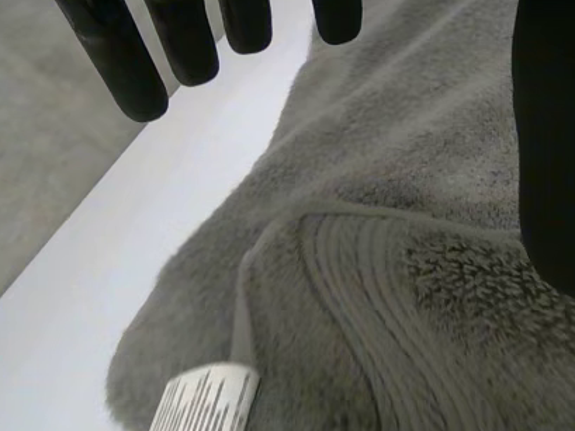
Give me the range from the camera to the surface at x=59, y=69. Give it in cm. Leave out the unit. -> 59.0
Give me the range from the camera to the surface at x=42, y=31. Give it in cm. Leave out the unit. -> 57.8
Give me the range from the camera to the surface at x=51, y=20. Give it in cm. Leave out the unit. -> 58.1
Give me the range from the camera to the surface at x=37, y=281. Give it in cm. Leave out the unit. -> 53.8
